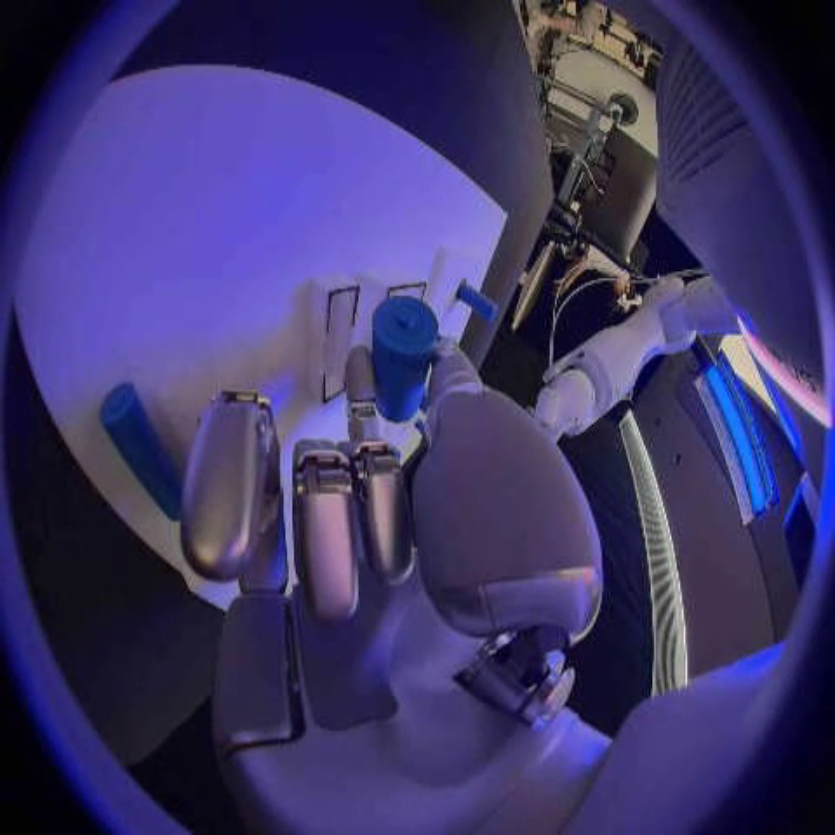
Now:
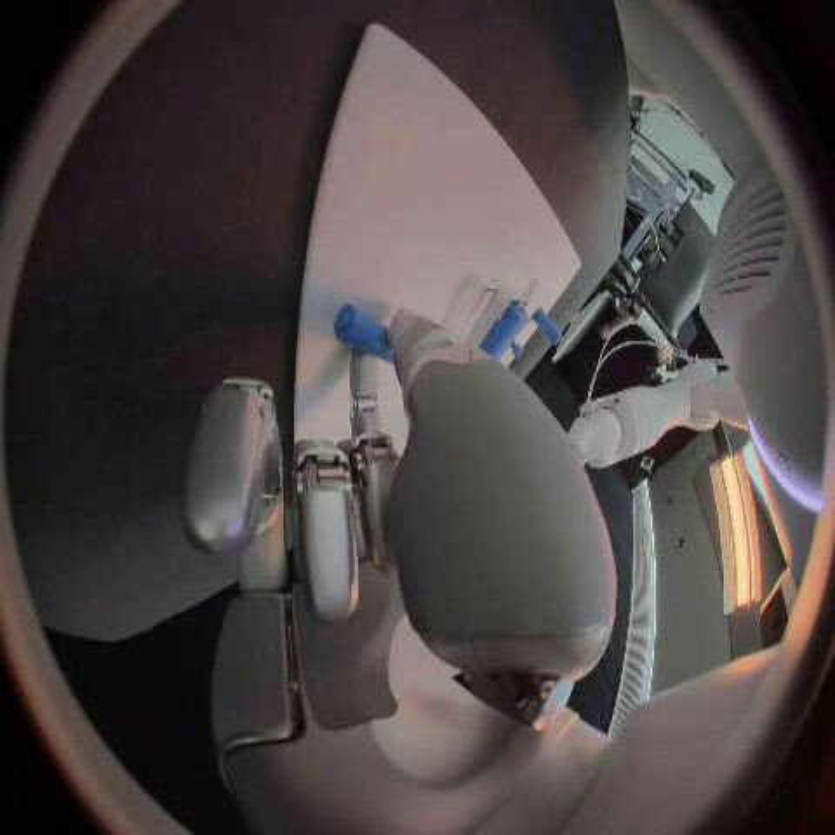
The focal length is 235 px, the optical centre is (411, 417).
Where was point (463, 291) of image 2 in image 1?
[308, 310]
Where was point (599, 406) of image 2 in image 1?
[563, 367]
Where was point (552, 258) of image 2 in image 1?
[457, 214]
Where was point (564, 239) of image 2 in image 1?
[468, 184]
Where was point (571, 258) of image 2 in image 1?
[490, 209]
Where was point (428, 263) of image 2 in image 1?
[212, 308]
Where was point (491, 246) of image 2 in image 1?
[325, 228]
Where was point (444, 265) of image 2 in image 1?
[243, 295]
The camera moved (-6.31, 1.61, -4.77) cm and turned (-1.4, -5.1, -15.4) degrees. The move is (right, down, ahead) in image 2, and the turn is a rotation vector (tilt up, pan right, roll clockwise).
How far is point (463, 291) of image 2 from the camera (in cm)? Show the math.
Same point in image 1: (308, 310)
Lens distortion: too large to triangulate
Depth ≈ 15.1 cm
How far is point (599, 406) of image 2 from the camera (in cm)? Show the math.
Same point in image 1: (563, 367)
Lens distortion: too large to triangulate
Depth ≈ 38.2 cm
